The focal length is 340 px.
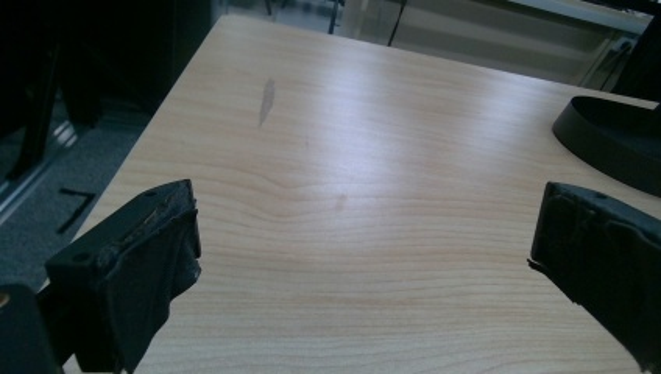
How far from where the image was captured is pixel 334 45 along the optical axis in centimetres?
45.0

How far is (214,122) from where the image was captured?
23.8 centimetres

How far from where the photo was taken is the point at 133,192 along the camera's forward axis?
6.77 inches

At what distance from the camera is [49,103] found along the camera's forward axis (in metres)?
1.132

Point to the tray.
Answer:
(615, 136)

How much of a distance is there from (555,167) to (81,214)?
1.234 m

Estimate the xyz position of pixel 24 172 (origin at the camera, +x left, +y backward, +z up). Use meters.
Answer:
(1.020, -1.117, 0.050)

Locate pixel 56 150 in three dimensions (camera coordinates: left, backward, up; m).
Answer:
(1.004, -1.230, 0.136)

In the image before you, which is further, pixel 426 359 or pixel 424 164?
pixel 424 164

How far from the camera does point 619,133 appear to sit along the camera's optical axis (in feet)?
1.368

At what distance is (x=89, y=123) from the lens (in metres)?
1.362

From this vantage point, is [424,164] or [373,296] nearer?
[373,296]

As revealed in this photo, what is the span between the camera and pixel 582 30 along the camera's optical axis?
4.551 feet

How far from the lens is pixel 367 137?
27.0 cm

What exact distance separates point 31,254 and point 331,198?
1.087 m

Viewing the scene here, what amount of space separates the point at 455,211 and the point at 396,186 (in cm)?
4.1

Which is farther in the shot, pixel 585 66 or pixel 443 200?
pixel 585 66

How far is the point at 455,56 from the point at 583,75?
57.9 centimetres
